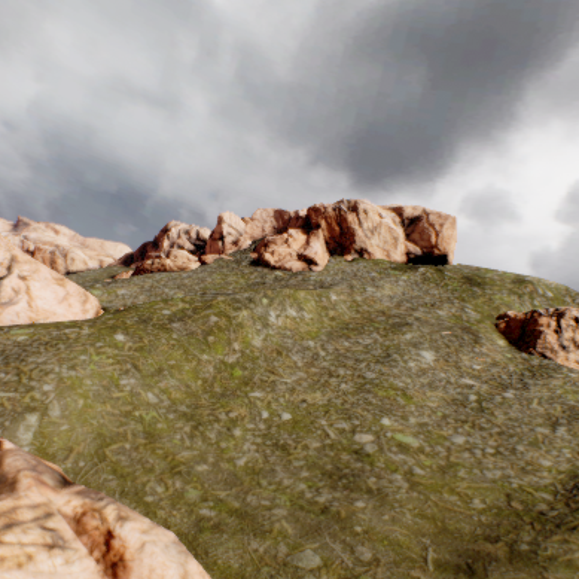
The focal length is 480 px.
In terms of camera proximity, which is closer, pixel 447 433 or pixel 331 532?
pixel 331 532

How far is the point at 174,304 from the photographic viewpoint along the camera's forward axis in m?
46.6

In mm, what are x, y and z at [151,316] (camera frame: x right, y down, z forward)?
(-12675, 2583, 42430)

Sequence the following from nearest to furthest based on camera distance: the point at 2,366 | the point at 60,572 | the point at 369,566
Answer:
1. the point at 60,572
2. the point at 369,566
3. the point at 2,366

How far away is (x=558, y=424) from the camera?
34074 mm

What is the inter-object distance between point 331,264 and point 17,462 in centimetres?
6536

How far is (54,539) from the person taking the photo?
15.4 metres

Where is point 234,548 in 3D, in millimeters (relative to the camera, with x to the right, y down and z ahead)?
(-2308, 10848, 18783)

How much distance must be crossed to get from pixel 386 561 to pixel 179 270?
211 ft

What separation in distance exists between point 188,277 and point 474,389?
46854mm

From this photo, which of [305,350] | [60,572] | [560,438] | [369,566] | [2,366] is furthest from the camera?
[305,350]

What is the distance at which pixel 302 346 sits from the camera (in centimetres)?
4518

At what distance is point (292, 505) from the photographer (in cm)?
2263

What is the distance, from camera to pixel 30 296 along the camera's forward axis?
40.5m

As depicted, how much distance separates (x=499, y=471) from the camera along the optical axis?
90.0 feet

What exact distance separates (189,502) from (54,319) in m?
27.0

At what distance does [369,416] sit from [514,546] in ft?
48.0

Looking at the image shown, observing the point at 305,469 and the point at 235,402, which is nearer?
the point at 305,469

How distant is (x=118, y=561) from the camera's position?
50.5 feet

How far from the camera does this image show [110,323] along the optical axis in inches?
1524

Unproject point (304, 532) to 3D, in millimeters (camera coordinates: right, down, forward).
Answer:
(641, 10858, 20355)

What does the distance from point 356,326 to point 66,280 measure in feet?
100

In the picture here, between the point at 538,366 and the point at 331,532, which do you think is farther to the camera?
the point at 538,366
